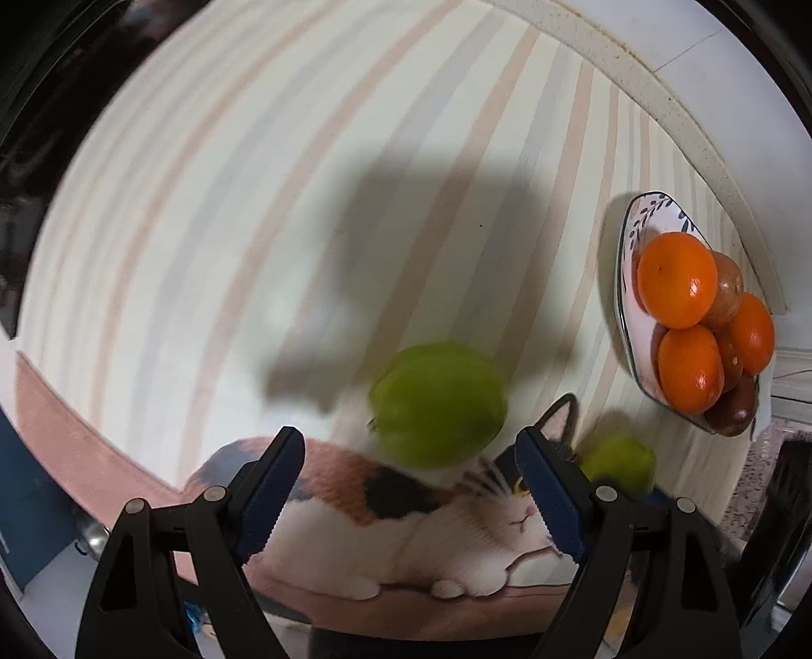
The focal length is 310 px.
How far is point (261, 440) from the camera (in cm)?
14.6
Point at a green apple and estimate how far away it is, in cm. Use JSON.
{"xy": [439, 404], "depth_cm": 11.2}
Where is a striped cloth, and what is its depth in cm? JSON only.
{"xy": [305, 177], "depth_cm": 14.4}
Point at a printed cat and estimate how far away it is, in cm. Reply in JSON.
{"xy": [406, 513], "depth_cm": 16.2}
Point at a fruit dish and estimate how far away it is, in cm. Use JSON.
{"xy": [655, 213], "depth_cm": 17.0}
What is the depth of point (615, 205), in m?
0.18
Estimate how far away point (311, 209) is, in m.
0.15
